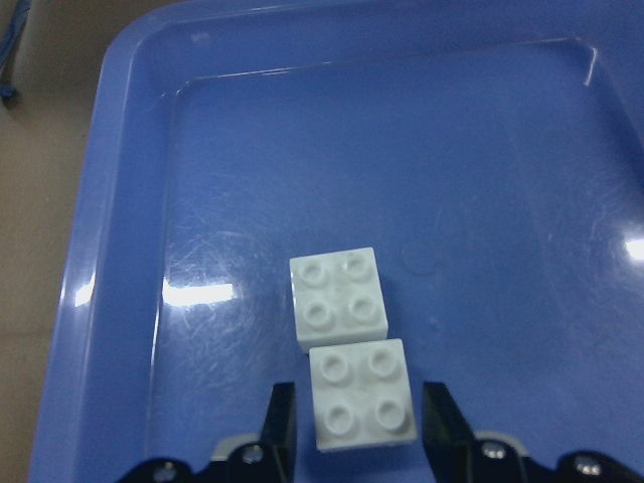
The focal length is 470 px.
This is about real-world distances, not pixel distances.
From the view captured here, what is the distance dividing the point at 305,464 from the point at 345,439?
25 mm

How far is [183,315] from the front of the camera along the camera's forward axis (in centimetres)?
18.9

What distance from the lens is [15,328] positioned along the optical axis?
19.4 cm

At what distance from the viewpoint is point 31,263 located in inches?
8.15

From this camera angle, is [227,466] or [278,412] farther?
[278,412]

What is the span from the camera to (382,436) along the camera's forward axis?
5.81 inches

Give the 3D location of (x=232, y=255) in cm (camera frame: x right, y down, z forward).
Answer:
(-3.9, 0.6, 20.0)

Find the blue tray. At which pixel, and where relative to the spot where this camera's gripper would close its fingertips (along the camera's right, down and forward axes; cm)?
(523,161), offset (7.8, -9.4, 5.0)

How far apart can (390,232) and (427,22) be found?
113 mm

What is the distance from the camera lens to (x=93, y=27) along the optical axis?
0.905 feet

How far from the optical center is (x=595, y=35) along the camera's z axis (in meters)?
0.23

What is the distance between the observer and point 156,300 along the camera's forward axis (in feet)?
0.63

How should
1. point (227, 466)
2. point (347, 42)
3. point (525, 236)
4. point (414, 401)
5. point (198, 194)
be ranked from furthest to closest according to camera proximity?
point (347, 42), point (198, 194), point (525, 236), point (414, 401), point (227, 466)

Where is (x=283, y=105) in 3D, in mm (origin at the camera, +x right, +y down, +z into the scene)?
(-21, -69, 236)

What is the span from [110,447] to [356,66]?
20.3cm

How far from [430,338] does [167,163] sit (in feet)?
0.47

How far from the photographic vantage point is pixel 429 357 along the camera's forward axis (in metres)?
0.17

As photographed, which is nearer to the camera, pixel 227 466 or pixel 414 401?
pixel 227 466
